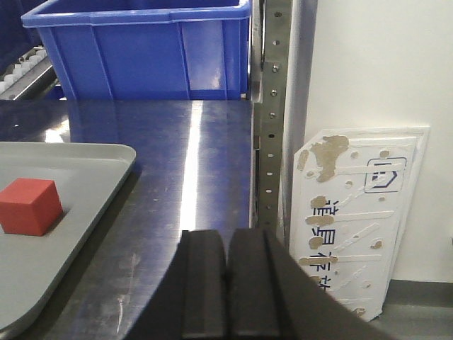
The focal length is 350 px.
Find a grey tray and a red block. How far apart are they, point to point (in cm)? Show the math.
Grey tray: at (88, 173), depth ~ 38.6 cm
Red block: at (30, 205), depth ~ 28.3 cm
Gap in the image plane ~ 2.2 cm
Depth gap = 38.6 - 28.3 = 10.3 cm
Total distance = sqrt(gap in the image plane**2 + depth gap**2) = sqrt(2.2**2 + 10.3**2) = 10.5 cm
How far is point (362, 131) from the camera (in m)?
0.811
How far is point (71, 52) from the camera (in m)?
0.570
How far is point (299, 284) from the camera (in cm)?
8.1
